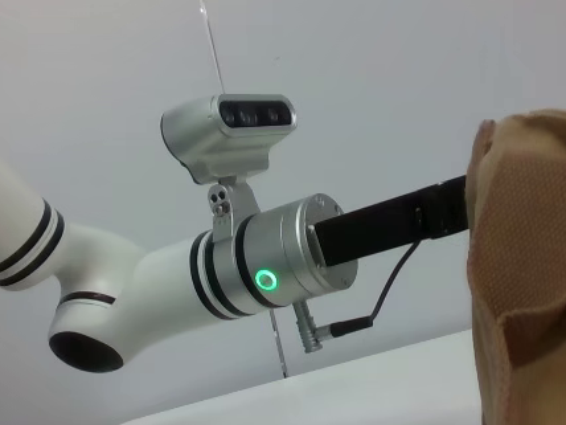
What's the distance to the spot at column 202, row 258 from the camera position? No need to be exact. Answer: Its depth is about 22 inches.
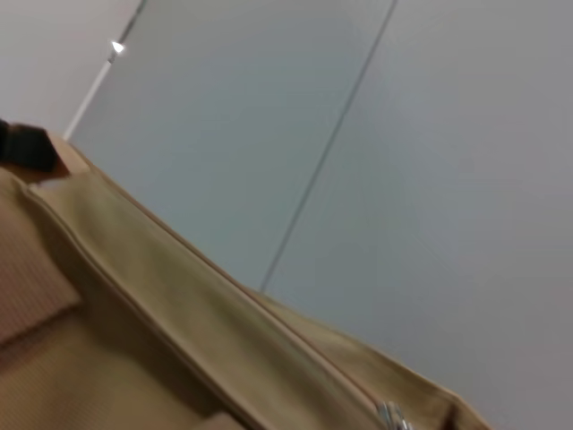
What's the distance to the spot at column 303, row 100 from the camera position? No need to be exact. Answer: Its depth is about 24 inches.
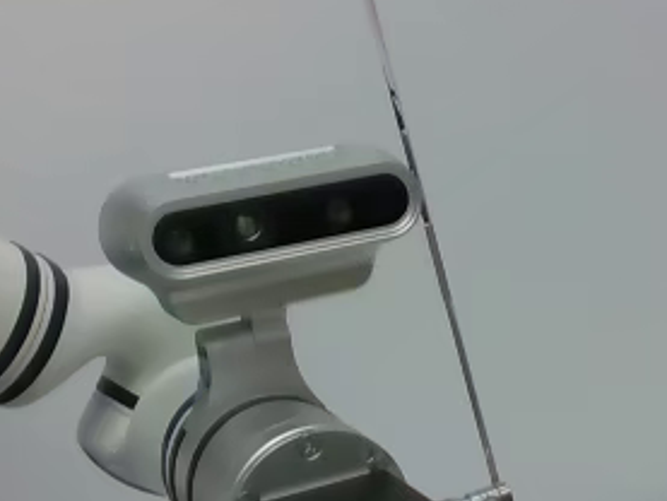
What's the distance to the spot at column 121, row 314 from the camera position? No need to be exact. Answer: Its depth is about 24 inches.
